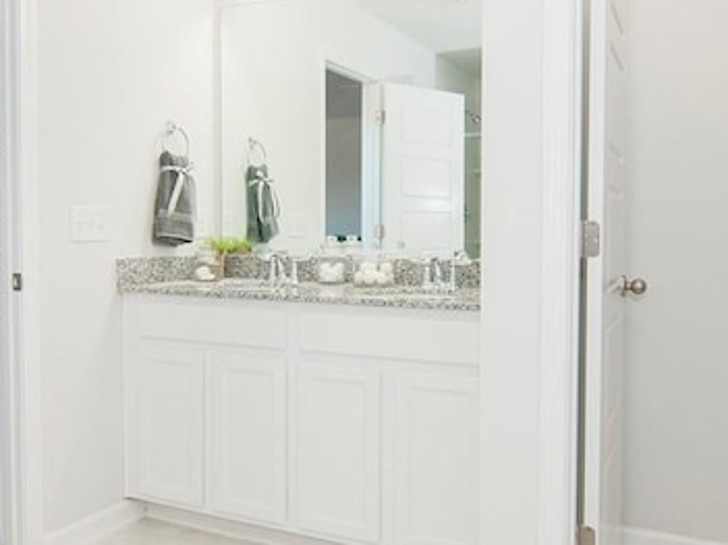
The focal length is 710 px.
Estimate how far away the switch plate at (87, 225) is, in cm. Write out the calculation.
Opposite edges: (69, 223), (109, 223)
Real size ≈ 14.5 cm
Size in pixels = 109 − 69 = 40 px
Distance = focal length × real size / size in pixels = 710 × 14.5 / 40 = 257.4 cm
